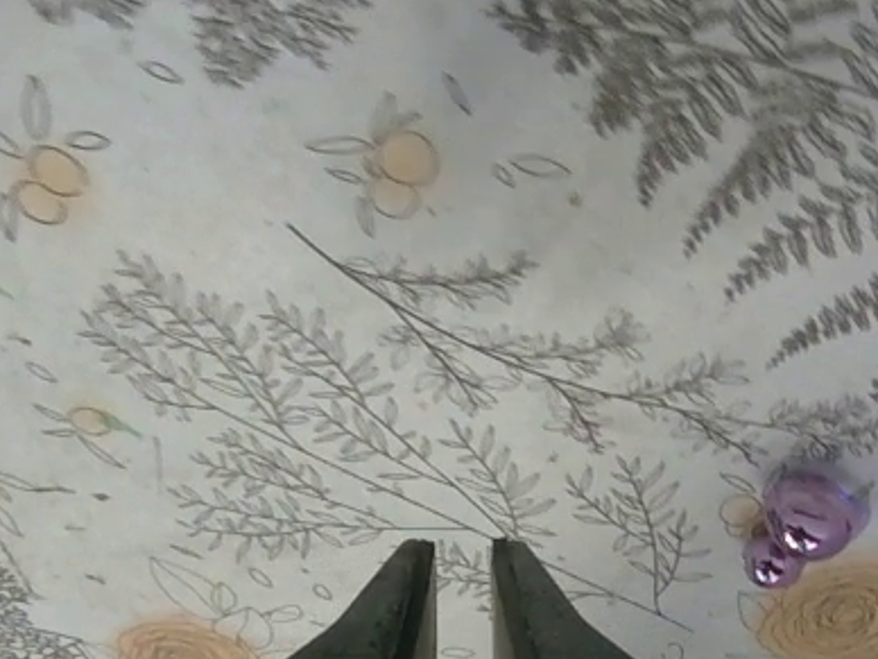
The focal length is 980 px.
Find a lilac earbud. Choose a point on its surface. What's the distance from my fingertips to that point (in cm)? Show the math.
Where the fingertips would meet: pixel (463, 562), depth ≈ 14.9 cm
Lilac earbud: pixel (815, 510), depth ≈ 20.0 cm
Forward = object depth - fingertip depth = 20.0 - 14.9 = 5.1 cm
Right of the fingertips ≈ 7.2 cm
Down from the fingertips ≈ -0.4 cm
Straight-line distance = √(forward² + right² + down²) = √(5.1² + 7.2² + (-0.4)²) = 8.8 cm
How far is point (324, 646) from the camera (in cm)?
10.1
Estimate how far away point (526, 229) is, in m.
0.169
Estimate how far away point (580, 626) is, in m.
0.106
